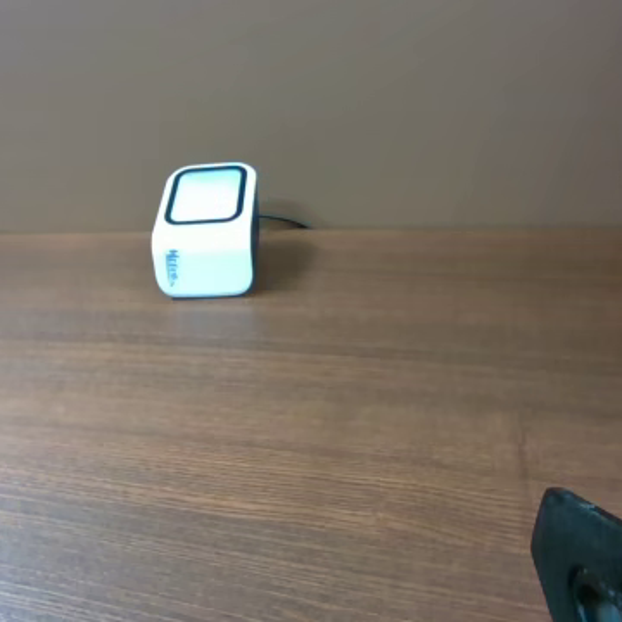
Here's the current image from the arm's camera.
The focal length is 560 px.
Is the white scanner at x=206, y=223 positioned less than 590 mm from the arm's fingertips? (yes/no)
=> yes
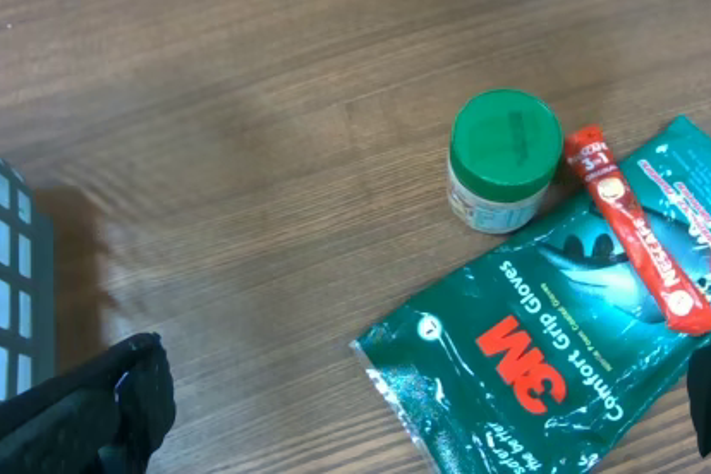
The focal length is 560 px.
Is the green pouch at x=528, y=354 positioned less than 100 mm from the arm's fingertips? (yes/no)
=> no
